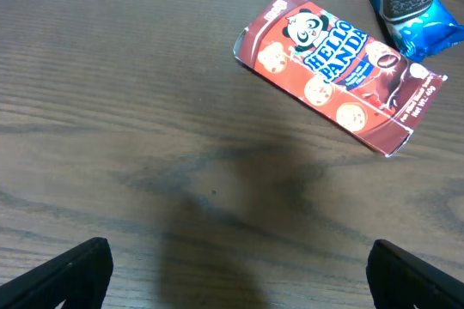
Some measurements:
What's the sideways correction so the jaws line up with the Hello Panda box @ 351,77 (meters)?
Roughly 0.081 meters to the right for the Hello Panda box @ 351,77.
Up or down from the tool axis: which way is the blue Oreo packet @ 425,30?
For pointing at the blue Oreo packet @ 425,30, the required vertical shift in the gripper's own frame is up.
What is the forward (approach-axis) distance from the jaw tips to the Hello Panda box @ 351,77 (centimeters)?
13.1 centimeters from the fingertips.
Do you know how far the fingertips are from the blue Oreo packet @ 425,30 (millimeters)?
The gap is 241 millimeters.
